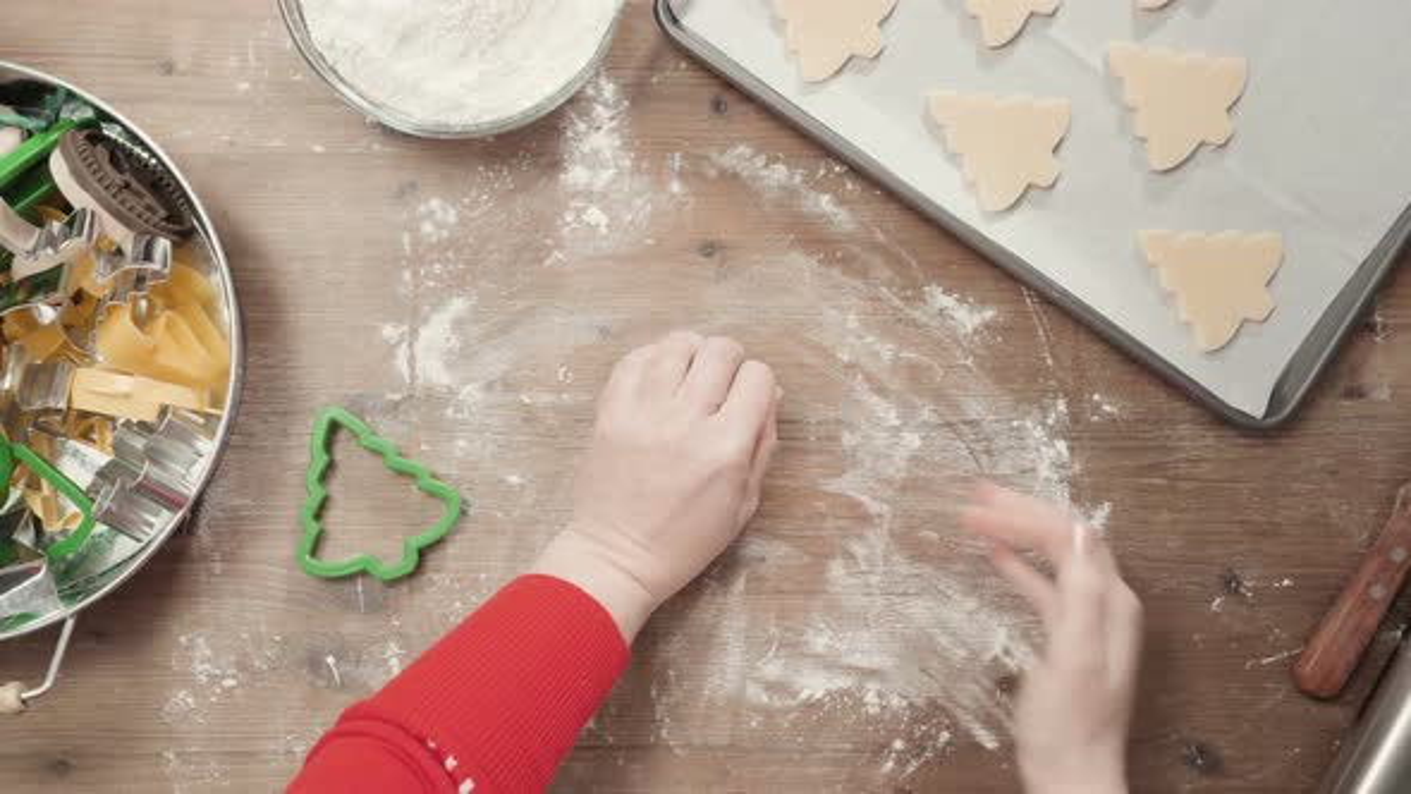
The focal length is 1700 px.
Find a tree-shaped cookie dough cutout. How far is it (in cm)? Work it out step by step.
Position in the image: (1216, 278)
Edge pixels: (1141, 249), (1273, 300)
Apparent span = sqrt((1273 - 1141)^2 + (300 - 249)^2) = 142 px
Actual span: about 7.0 cm
Distance from the camera = focal length * actual span / apparent span = 1700 * 7.0 / 142 = 83.8 cm
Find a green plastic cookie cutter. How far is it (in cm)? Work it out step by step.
Position in the image: (321, 498)
Edge pixels: (314, 419), (410, 572)
Apparent span = sqrt((410 - 314)^2 + (572 - 419)^2) = 181 px
Actual span: about 9.0 cm
Distance from the camera = focal length * actual span / apparent span = 1700 * 9.0 / 181 = 84.5 cm
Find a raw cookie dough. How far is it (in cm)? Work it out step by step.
Position in the image: (1003, 142)
Edge pixels: (931, 111), (1060, 168)
Apparent span = sqrt((1060 - 931)^2 + (168 - 111)^2) = 141 px
Actual span: about 7.1 cm
Distance from the camera = focal length * actual span / apparent span = 1700 * 7.1 / 141 = 85.6 cm
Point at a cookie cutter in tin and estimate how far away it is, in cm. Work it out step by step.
Position in the image: (151, 472)
Edge pixels: (108, 524), (199, 414)
Apparent span = sqrt((199 - 108)^2 + (524 - 414)^2) = 143 px
Actual span: about 6.9 cm
Distance from the camera = focal length * actual span / apparent span = 1700 * 6.9 / 143 = 82.0 cm
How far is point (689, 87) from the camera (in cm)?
86.6
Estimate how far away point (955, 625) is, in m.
0.844
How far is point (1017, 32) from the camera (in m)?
0.860
